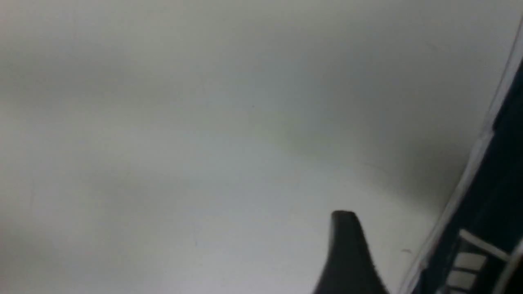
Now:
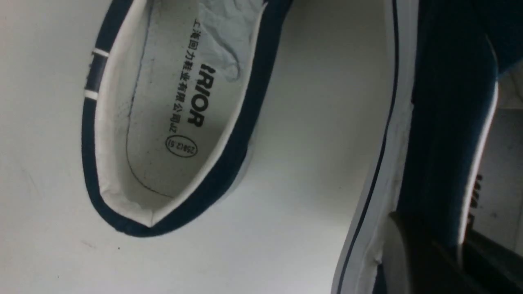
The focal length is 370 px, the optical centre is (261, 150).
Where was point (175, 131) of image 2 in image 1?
out of view
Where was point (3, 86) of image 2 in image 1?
[214, 194]
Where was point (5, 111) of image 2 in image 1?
[209, 225]
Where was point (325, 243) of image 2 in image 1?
out of view
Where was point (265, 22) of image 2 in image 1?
out of view
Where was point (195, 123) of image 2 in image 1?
out of view
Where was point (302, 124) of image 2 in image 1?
out of view
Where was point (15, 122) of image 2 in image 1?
[220, 242]
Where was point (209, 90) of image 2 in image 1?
out of view
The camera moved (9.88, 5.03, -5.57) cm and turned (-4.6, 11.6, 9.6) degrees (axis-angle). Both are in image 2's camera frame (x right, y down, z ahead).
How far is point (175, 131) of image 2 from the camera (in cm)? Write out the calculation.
Same point in image 1: out of view, so can't triangulate
Depth ≈ 19.6 cm
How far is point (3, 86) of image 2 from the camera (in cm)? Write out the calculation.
Same point in image 1: (214, 194)
Lens distortion: small
Without the rotation = (214, 194) rotated by (4.6, -11.6, -9.6) degrees = (142, 179)
Disparity in x = 142 - 3 = 139 px
Pixels from centre = 142 - 261 = -119 px
Depth = (focal length × move right - pixels from centre × move ahead) / disparity = (370 × 9.88 - (-119) × (-5.57)) / 139 = (3655.6 - 662.83) / 139 = 2992.77 / 139 = 21.5 cm
